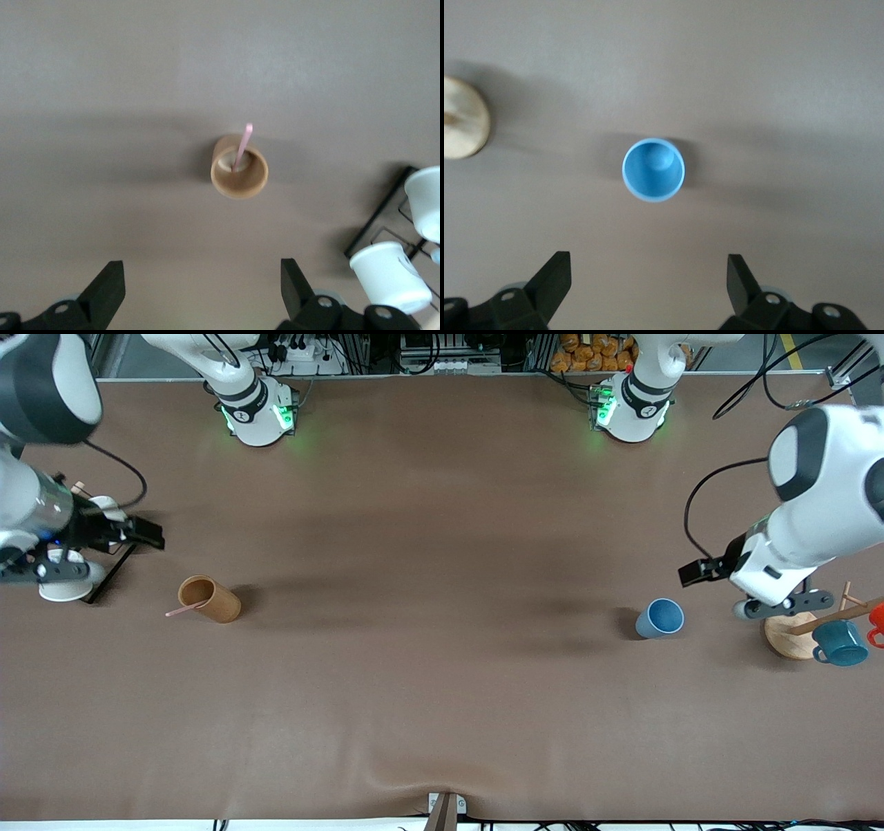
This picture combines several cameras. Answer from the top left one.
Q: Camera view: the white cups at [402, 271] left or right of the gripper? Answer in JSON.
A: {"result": "right"}
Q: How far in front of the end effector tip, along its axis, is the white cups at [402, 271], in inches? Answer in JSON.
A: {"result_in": 9.0}
